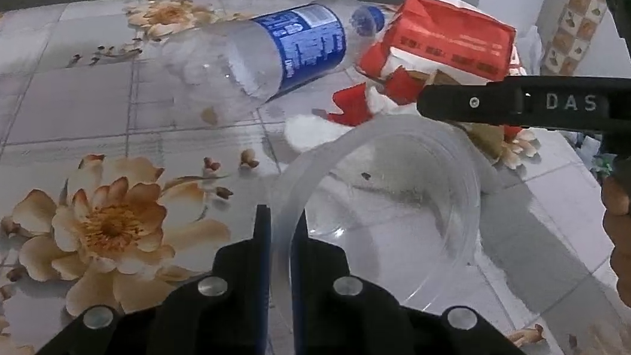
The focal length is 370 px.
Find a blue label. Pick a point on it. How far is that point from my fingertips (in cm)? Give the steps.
Where the fingertips would meet: pixel (280, 223), depth ≈ 13.1 cm
Blue label: pixel (307, 35), depth ≈ 26.6 cm
Forward = object depth - fingertip depth = 26.6 - 13.1 = 13.5 cm
Right of the fingertips ≈ 2.0 cm
Down from the fingertips ≈ -10.2 cm
Straight-line distance = sqrt(forward^2 + right^2 + down^2) = sqrt(13.5^2 + 2.0^2 + (-10.2)^2) = 17.0 cm
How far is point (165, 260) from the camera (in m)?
0.173
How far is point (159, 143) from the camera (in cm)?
23.9
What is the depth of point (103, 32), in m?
0.345
